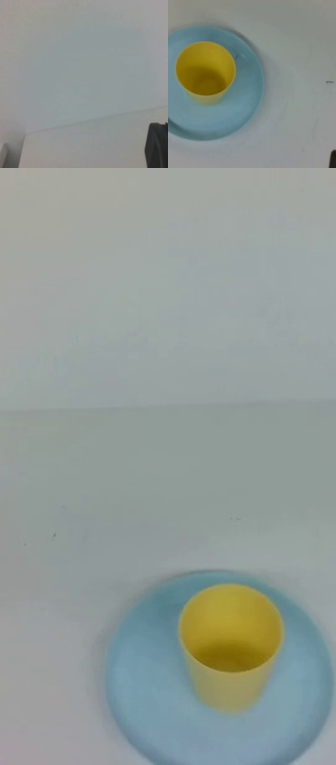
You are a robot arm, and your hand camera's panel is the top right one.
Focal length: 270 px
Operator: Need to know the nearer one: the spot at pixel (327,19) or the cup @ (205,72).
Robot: the cup @ (205,72)
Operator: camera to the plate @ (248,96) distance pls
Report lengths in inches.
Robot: 17.5 in
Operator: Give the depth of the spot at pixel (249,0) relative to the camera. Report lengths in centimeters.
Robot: 49.7 cm
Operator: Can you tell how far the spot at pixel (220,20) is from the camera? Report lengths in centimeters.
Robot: 47.7 cm
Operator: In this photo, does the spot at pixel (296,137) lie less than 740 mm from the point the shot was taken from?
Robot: yes
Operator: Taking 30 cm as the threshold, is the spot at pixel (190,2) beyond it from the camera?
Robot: yes
